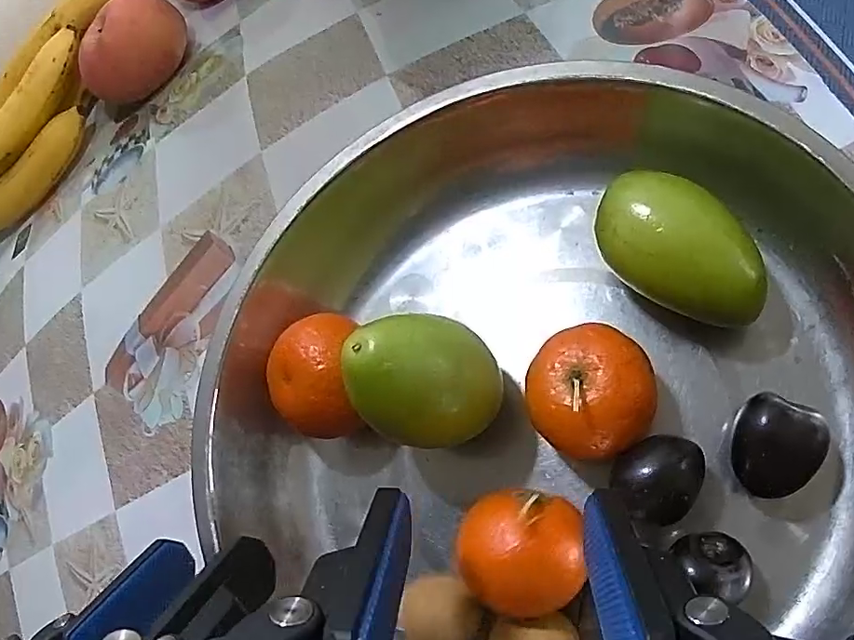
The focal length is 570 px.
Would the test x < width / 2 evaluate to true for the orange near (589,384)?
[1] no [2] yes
1
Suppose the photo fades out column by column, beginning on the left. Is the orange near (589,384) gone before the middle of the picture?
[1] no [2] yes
1
